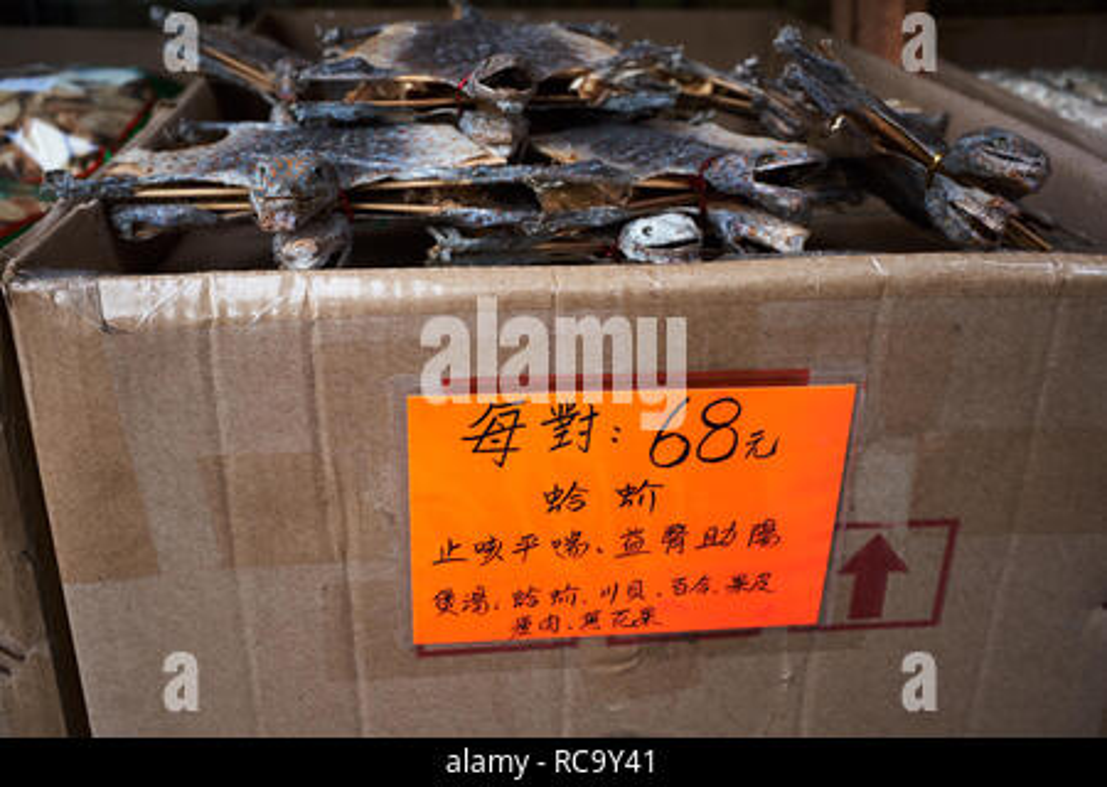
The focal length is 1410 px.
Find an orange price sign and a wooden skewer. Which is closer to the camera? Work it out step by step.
Orange price sign: at (621, 510), depth ≈ 58.4 cm
Wooden skewer: at (466, 183), depth ≈ 65.2 cm
Compare the depths: 58.4 < 65.2
Closer to the camera: orange price sign
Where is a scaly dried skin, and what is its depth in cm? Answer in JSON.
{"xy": [313, 143], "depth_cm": 68.1}
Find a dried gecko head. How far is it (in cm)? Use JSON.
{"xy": [291, 190], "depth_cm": 59.0}
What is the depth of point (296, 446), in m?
0.568
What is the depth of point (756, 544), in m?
0.601
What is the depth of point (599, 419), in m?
0.565
